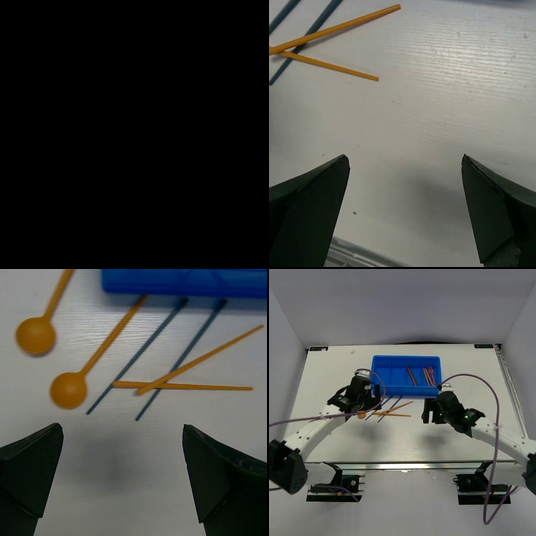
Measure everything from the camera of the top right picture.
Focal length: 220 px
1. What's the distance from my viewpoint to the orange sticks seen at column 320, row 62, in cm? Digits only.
27.3
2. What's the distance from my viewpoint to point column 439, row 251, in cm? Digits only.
25.5
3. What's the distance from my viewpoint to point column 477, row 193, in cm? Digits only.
11.4
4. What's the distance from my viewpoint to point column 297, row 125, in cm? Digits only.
30.2
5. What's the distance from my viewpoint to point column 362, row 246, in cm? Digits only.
29.1
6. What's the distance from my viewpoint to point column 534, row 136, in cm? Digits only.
20.9
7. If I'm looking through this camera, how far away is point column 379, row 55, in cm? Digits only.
25.4
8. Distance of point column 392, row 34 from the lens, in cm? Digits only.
24.6
